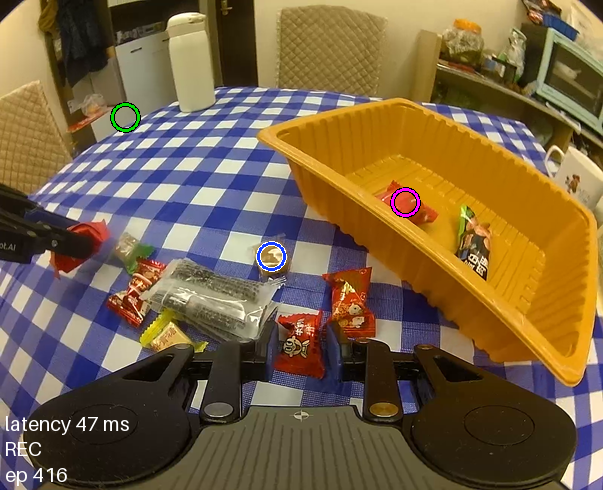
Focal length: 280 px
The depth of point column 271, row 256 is 197 mm.
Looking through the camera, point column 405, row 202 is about 203 mm away.
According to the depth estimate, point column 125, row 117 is 1706 mm from the camera.
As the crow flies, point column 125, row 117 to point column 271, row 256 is 2333 mm.
